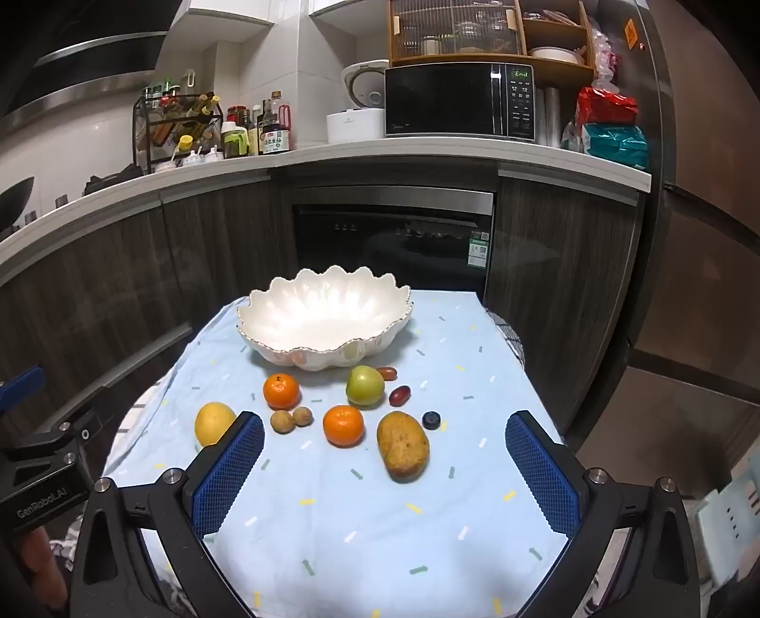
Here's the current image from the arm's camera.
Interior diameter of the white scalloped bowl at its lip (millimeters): 269
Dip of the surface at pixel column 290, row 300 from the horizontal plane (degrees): 49
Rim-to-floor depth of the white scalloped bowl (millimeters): 64
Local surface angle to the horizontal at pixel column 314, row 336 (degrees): 2
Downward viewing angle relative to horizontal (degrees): 27
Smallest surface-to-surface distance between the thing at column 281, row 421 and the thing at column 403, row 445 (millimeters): 100
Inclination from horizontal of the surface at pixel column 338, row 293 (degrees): 46
